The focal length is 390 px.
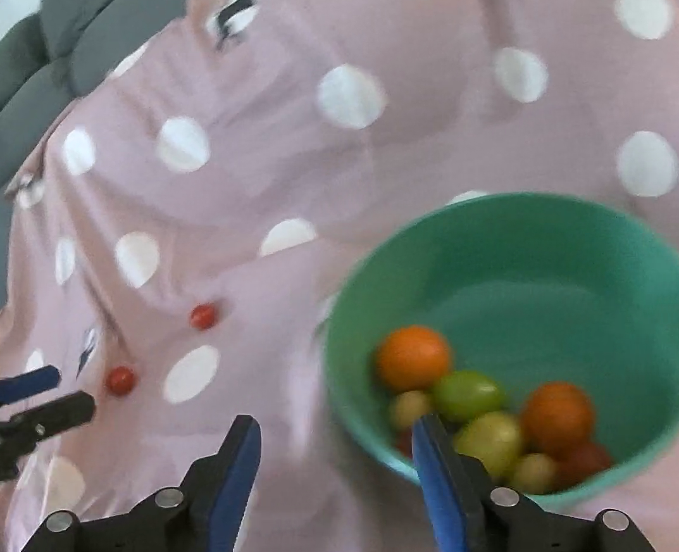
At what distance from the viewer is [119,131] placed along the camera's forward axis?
42.9cm

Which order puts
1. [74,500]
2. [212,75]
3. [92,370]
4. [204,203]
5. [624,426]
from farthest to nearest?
[204,203] → [212,75] → [92,370] → [74,500] → [624,426]

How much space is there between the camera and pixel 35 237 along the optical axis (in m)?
0.511

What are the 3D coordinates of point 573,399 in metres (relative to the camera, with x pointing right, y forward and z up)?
(0.117, 0.163, -0.059)

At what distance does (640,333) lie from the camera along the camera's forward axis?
186 millimetres

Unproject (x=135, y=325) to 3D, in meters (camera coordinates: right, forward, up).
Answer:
(-0.249, 0.427, -0.054)

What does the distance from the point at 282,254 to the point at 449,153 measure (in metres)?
0.213

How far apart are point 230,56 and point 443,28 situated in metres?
0.233

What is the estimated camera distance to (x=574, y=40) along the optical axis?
1.029 feet

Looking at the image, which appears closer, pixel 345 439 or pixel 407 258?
pixel 345 439

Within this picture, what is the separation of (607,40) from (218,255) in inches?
20.25

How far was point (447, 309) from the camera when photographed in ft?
0.907

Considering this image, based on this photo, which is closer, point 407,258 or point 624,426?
point 624,426

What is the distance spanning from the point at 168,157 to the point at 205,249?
0.414ft

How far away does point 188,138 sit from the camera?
416mm

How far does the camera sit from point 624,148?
296 millimetres

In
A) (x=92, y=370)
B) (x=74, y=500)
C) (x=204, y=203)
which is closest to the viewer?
(x=74, y=500)

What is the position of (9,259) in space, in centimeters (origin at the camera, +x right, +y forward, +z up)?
(-57.3, 49.9, 5.0)

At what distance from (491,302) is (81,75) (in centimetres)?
77.8

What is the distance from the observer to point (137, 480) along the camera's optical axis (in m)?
0.260

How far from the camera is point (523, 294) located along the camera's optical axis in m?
0.262

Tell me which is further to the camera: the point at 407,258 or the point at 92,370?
the point at 92,370

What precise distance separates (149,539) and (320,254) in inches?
12.70
